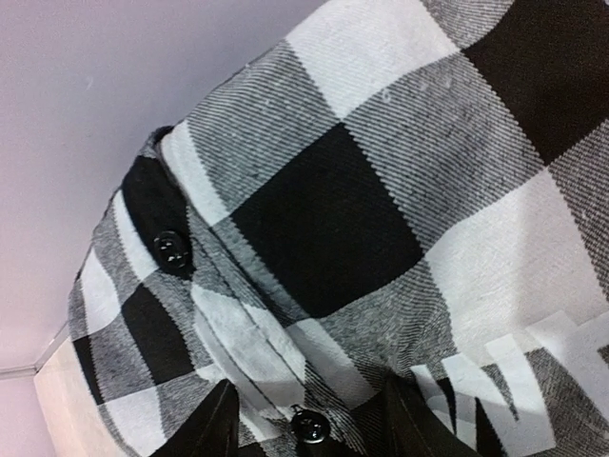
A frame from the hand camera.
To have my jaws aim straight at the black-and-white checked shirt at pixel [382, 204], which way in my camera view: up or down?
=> Up.
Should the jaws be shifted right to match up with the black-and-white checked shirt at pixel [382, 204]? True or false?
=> True
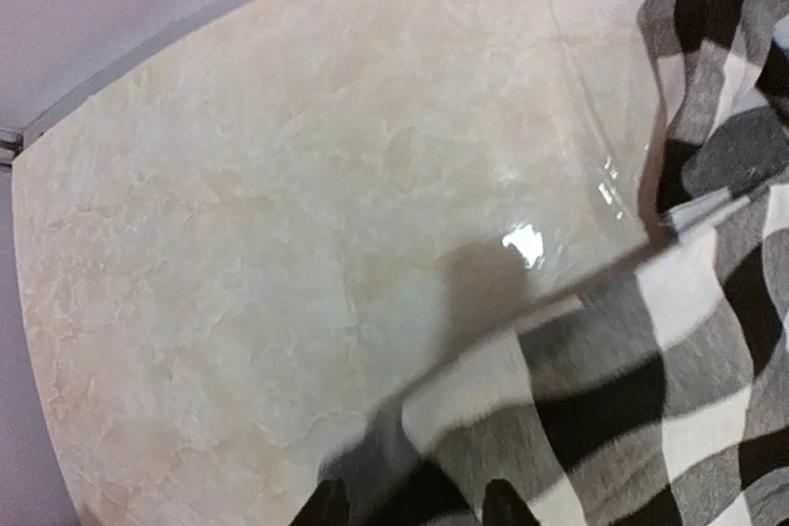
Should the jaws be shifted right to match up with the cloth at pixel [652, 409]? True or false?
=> True
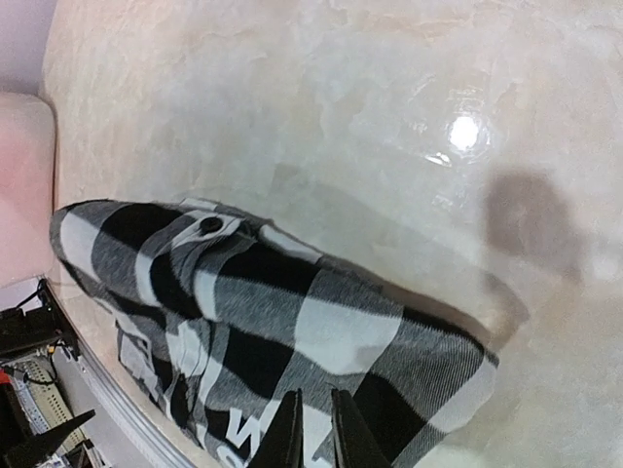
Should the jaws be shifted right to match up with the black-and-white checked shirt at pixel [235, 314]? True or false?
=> False
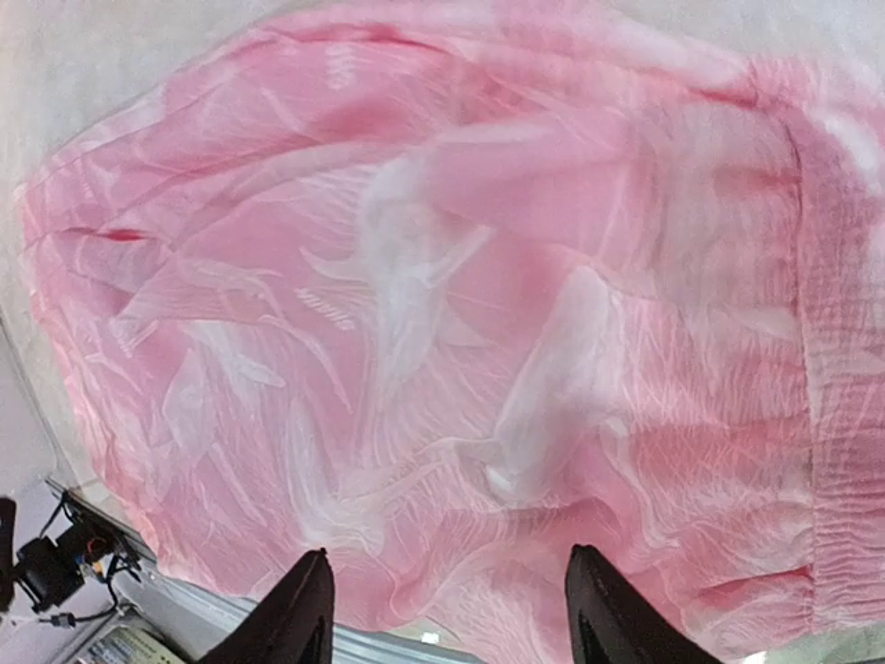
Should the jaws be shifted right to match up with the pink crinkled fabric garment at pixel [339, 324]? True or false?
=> False
